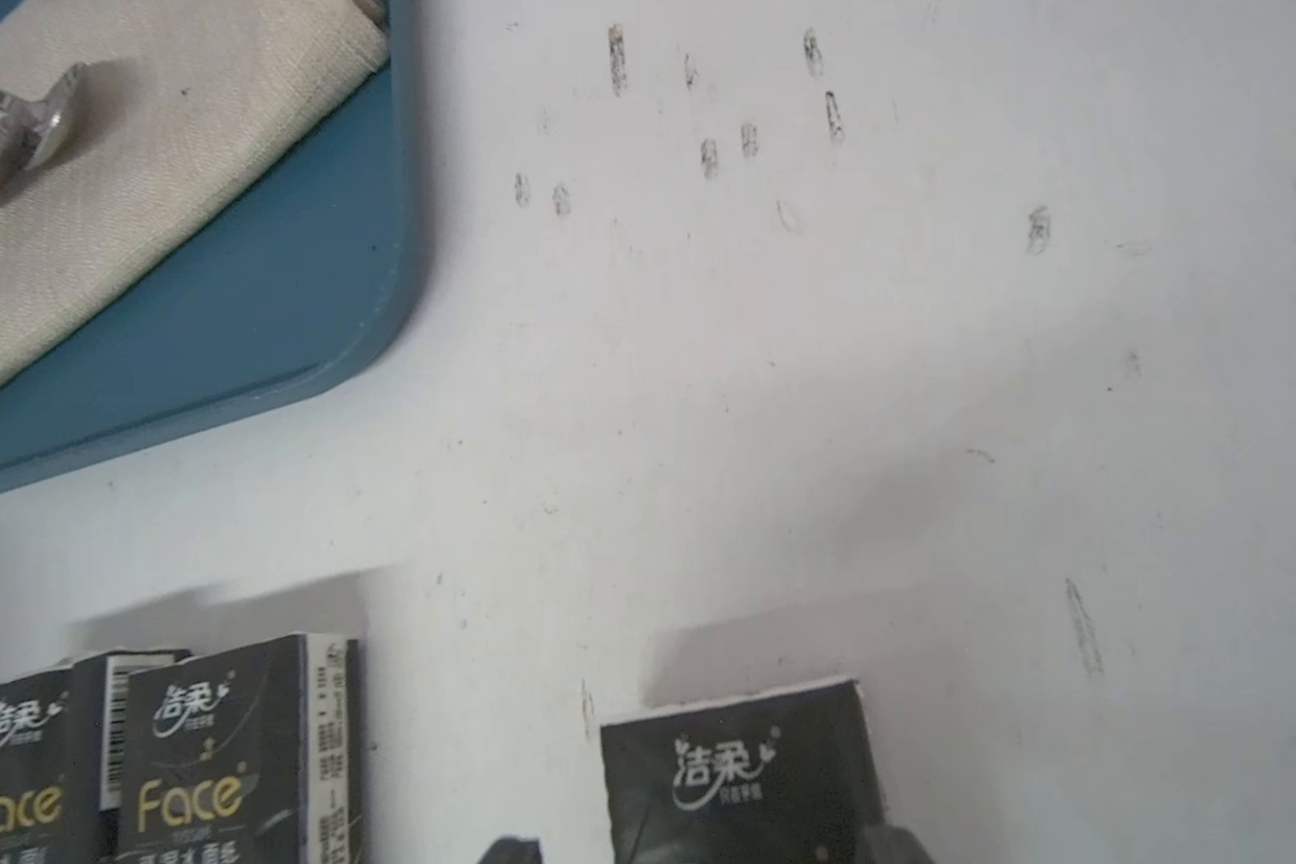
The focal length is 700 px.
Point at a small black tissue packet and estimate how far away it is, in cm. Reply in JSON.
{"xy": [236, 859], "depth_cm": 13.8}
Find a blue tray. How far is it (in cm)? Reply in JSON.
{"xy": [278, 301], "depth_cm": 18.8}
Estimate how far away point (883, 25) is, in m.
0.164
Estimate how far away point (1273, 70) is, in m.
0.137
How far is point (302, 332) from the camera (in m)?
0.184
